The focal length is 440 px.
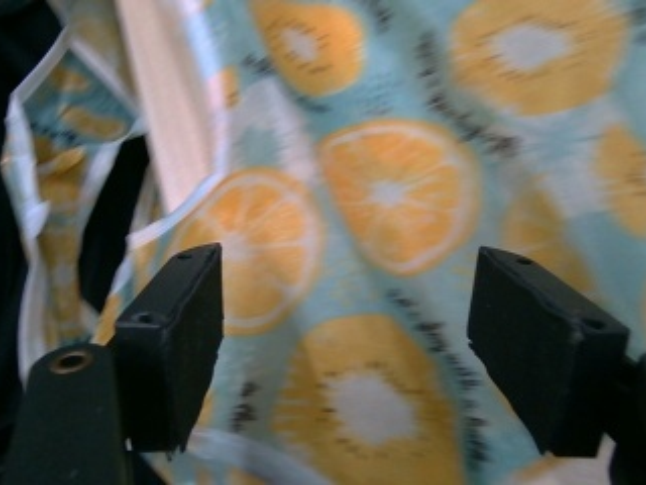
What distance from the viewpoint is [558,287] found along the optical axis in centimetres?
8.0

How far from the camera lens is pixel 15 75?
219 mm

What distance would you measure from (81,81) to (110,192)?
0.198 feet

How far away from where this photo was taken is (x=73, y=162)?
0.21 meters

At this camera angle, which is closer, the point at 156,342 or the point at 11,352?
the point at 156,342

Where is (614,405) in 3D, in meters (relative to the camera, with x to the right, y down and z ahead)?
(0.044, 0.025, 0.068)

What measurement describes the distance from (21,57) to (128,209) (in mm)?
105

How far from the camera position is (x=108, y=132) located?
0.22 meters

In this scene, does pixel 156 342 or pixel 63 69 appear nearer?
pixel 156 342

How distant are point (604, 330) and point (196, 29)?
0.17 m

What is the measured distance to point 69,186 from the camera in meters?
0.21

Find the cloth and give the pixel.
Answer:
(402, 190)

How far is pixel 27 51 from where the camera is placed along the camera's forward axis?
229mm

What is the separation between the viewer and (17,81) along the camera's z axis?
21.7 cm

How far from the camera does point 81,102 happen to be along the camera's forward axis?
21.7 centimetres

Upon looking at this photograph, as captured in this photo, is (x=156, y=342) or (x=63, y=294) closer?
(x=156, y=342)

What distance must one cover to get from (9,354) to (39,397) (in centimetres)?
16.4

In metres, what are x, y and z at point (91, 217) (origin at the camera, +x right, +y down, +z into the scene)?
(-0.113, -0.012, 0.210)
